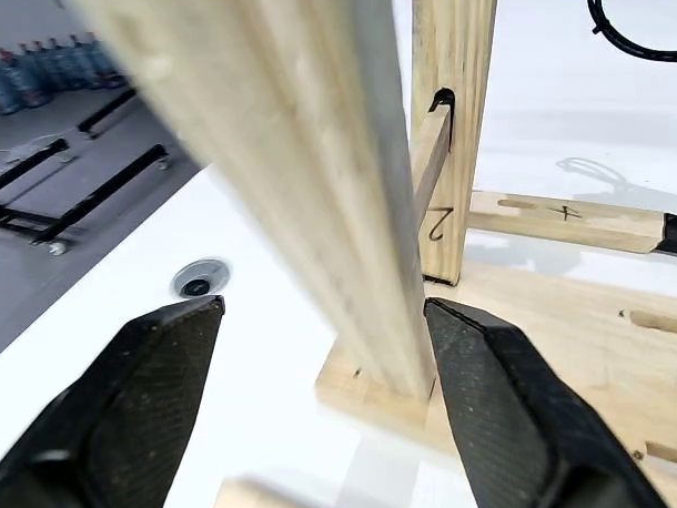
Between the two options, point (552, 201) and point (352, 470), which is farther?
point (552, 201)

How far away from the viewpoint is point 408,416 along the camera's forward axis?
185 mm

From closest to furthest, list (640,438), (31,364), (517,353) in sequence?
(517,353) → (640,438) → (31,364)

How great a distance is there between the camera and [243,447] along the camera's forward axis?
0.689ft

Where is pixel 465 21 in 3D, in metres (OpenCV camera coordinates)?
(0.057, -0.104, 0.162)

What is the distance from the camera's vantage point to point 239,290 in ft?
1.018

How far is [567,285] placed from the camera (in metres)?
0.235

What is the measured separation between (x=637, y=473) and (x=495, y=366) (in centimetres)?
2.3

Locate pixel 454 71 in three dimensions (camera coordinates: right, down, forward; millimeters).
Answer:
(57, -89, 174)

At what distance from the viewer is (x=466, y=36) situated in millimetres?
165

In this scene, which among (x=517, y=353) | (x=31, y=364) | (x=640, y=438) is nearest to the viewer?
(x=517, y=353)

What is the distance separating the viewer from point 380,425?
206mm

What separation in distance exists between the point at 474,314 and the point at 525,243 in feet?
0.861

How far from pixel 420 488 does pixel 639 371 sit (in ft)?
0.456

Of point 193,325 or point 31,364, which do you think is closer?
point 193,325

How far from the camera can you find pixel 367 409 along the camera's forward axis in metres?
0.195

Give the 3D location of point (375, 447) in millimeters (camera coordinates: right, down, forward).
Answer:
(23, 119, 200)

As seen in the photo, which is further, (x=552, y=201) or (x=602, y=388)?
(x=552, y=201)

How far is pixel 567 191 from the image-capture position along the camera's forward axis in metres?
0.346

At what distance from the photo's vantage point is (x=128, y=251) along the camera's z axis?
1.215 feet

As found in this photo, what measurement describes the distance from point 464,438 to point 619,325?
19.8cm

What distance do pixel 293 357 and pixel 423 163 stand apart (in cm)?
17.1

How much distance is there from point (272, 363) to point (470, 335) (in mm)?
205
